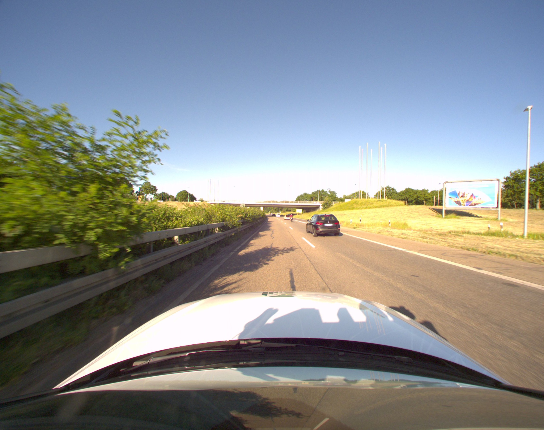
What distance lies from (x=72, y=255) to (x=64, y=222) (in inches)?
19.0

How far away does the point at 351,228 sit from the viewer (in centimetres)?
2110

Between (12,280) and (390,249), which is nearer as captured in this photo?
(12,280)

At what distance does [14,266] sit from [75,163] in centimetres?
133

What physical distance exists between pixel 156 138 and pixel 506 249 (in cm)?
1293

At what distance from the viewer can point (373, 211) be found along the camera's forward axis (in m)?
52.1

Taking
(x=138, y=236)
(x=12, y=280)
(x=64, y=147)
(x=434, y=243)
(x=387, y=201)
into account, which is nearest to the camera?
(x=12, y=280)

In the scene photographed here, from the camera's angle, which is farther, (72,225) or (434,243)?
(434,243)

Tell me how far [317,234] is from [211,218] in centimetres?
663

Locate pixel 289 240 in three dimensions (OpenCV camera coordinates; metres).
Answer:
(0.83, 1.54, 12.16)

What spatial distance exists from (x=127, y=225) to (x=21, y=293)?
116cm

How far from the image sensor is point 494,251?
7.44 m

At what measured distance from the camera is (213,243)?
27.3ft

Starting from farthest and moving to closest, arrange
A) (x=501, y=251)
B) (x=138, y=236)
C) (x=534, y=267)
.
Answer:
(x=501, y=251)
(x=534, y=267)
(x=138, y=236)

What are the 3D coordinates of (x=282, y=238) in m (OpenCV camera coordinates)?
(0.41, 1.56, 12.80)

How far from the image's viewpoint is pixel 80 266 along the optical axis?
280cm

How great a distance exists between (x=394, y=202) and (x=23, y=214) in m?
70.2

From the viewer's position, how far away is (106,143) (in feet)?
10.1

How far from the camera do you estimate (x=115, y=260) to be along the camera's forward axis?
310 centimetres

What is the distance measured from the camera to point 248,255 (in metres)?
7.82

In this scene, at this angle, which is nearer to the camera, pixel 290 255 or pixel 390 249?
pixel 290 255

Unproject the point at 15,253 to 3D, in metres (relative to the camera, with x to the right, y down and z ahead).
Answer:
(-2.85, 0.43, 2.23)

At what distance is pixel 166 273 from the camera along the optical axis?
14.8 feet
